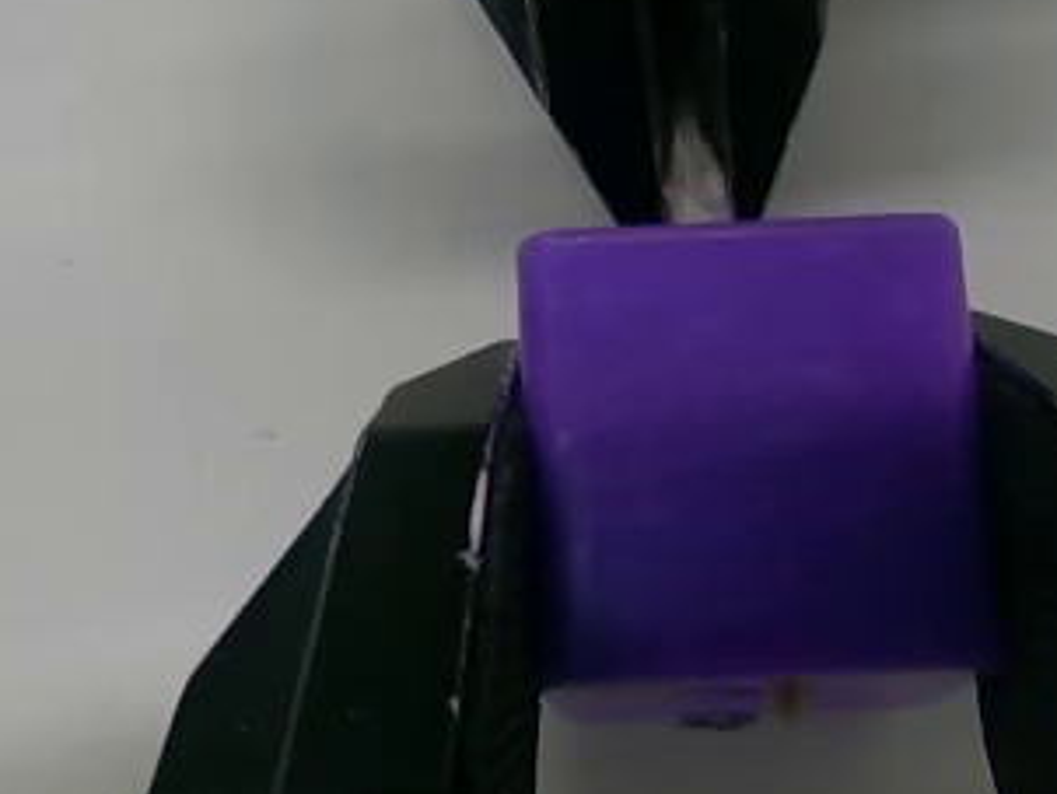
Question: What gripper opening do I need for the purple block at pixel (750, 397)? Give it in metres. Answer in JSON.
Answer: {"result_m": 0.026}

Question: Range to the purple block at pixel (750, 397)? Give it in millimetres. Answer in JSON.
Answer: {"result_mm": 81}

